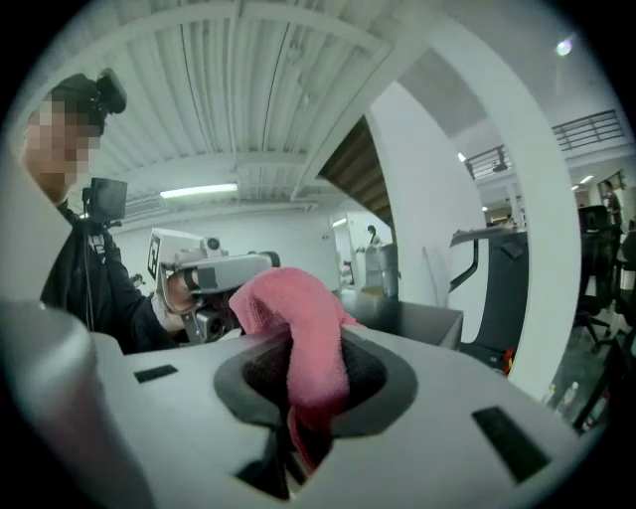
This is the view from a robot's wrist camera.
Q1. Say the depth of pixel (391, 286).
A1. 7.6 feet

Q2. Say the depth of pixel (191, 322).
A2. 0.5 feet

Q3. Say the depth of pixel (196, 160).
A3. 5.2 feet

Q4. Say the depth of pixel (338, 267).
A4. 13.8 feet

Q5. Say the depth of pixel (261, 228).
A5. 11.4 feet

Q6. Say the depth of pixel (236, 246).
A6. 10.6 feet

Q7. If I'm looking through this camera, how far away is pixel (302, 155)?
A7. 7.0 feet

